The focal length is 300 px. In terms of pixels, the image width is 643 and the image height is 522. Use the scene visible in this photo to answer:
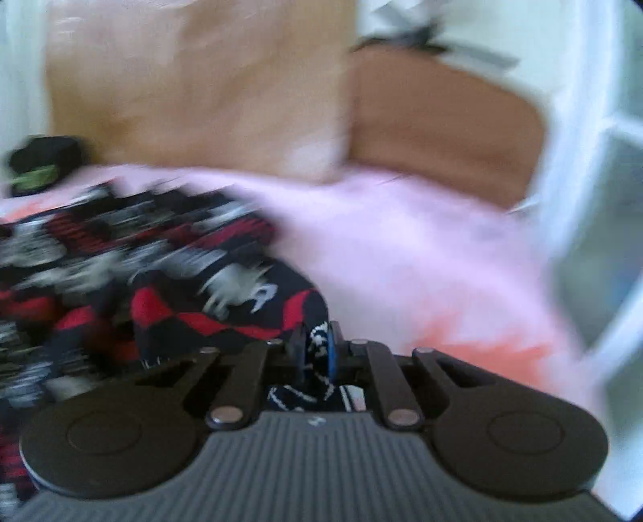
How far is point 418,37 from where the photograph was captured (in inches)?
12.92

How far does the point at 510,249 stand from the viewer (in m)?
0.285

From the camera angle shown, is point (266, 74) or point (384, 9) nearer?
point (384, 9)

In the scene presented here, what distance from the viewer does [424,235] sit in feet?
0.969

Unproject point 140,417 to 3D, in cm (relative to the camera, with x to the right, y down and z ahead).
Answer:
(-3.7, 3.4, 4.9)

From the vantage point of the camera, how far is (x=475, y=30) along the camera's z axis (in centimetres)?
29.8

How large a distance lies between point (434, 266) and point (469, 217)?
0.424ft

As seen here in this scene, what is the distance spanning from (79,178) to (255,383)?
1.770 feet

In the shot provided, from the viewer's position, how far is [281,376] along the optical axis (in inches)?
3.52

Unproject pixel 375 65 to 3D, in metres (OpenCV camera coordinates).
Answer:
(0.091, -0.286, 0.368)

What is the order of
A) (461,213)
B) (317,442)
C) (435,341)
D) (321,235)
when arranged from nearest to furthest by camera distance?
(317,442)
(435,341)
(321,235)
(461,213)

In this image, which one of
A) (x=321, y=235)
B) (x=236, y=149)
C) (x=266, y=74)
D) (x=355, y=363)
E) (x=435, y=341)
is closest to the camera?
(x=355, y=363)

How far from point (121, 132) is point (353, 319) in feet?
2.177

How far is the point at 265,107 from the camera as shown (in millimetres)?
452

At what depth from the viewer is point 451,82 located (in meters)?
0.348

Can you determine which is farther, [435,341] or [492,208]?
[492,208]

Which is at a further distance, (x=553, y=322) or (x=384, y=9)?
(x=384, y=9)

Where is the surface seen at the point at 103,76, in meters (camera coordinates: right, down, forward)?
(-0.480, -0.422, 0.462)

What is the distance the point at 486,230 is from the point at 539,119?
0.795 ft

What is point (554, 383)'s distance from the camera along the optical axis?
0.496 feet

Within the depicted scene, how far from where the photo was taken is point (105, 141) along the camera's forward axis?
0.545 m

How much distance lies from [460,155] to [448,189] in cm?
6.9

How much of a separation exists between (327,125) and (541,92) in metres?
0.362
